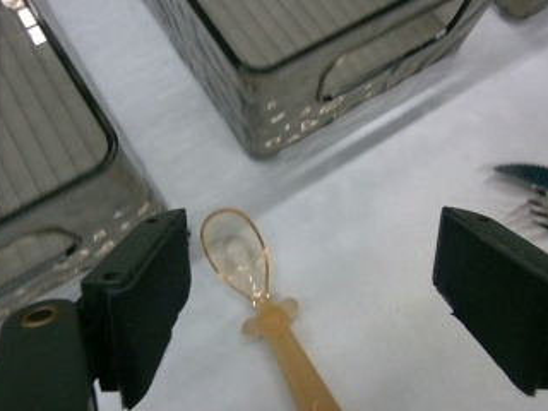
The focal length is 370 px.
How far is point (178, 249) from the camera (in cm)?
9.4
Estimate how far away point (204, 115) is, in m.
0.208
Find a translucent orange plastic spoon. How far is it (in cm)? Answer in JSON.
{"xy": [232, 244], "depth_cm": 18.6}
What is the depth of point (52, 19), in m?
0.223
